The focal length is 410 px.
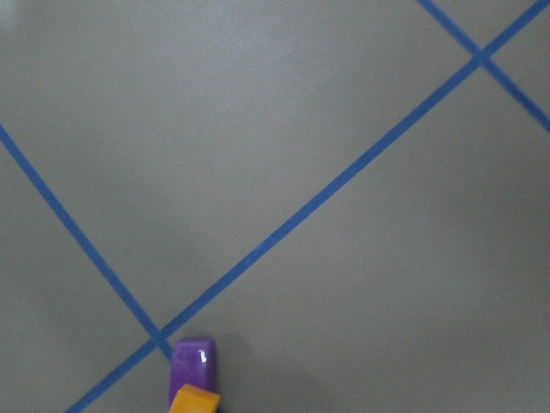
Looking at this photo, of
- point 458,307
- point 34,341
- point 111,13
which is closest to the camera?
point 458,307

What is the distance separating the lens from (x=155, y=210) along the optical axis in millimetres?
393

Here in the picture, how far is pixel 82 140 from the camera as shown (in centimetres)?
40.9

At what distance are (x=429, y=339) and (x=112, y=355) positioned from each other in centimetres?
28.8

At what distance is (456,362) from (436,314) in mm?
43

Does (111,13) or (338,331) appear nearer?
(338,331)

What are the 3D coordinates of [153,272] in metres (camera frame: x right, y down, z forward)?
(-0.114, 0.062, 0.386)

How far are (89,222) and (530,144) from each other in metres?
0.416

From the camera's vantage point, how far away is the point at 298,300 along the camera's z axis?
1.212ft

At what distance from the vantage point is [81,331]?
387 millimetres

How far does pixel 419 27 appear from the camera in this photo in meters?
0.385

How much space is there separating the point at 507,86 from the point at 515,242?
141 mm

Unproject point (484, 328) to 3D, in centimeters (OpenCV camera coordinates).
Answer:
(18.0, 10.5, 35.1)

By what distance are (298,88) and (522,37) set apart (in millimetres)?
210

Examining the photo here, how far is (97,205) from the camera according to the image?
0.400m

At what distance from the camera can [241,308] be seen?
1.227 ft

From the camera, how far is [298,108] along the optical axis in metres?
0.389

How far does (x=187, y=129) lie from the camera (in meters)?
0.399

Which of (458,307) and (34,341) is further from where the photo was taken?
(34,341)

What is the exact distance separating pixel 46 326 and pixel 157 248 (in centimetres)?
13.0

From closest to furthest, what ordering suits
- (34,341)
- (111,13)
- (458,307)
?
1. (458,307)
2. (34,341)
3. (111,13)

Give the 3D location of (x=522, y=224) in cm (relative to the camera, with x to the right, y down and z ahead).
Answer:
(21.7, 1.6, 35.7)
